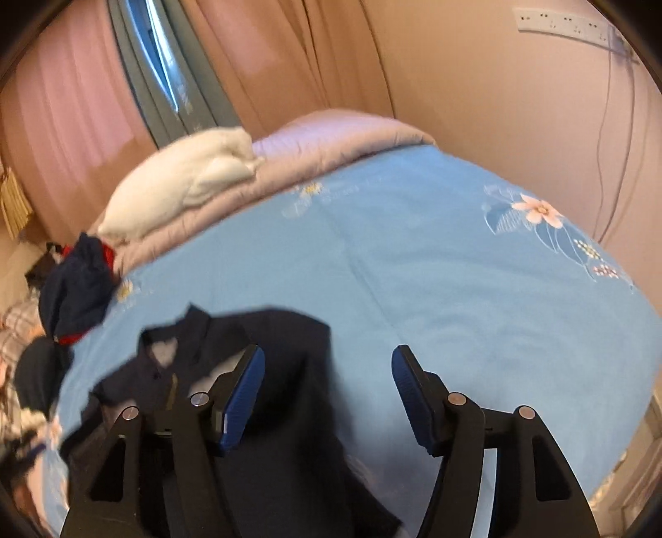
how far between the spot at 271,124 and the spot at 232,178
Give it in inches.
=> About 30.2 inches.
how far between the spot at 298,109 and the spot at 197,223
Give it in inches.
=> About 36.5 inches.
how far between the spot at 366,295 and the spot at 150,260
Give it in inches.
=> About 26.4 inches.
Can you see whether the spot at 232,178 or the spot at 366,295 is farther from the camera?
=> The spot at 232,178.
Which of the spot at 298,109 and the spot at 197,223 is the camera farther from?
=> The spot at 298,109.
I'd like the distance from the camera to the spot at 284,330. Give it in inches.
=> About 11.2 inches.
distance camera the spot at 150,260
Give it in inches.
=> About 25.1 inches.
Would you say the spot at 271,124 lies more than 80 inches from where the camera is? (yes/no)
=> No.
